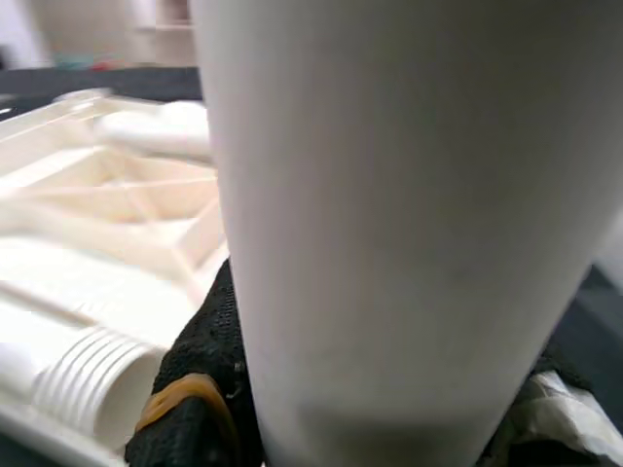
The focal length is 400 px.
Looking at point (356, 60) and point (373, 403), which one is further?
point (373, 403)

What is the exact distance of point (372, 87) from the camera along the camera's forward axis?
39mm

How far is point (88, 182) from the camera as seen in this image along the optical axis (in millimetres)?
305

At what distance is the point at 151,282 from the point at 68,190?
0.13 meters

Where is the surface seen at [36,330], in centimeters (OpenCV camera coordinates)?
(-13.0, 4.9, 17.9)

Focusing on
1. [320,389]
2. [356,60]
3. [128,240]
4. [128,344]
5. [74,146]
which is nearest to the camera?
[356,60]

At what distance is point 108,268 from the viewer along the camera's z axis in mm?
235

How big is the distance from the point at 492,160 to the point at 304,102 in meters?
0.02

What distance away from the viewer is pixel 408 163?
0.136 ft

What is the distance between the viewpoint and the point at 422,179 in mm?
42

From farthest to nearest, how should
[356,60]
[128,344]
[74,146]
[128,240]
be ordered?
[74,146] → [128,240] → [128,344] → [356,60]

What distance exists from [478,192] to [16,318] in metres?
0.22

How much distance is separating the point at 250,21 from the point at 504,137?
29mm

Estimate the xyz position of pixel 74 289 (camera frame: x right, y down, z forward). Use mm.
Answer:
(-134, 36, 215)

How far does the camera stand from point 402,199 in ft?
0.14

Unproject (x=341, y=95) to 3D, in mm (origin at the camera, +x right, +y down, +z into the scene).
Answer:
(3, -13, 40)

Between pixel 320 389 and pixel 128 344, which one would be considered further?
pixel 128 344

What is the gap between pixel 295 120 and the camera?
42 mm

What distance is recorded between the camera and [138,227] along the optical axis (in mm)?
263

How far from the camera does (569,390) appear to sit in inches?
2.38

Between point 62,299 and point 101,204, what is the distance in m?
0.10

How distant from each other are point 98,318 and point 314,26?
0.20 meters

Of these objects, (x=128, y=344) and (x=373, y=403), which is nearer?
(x=373, y=403)
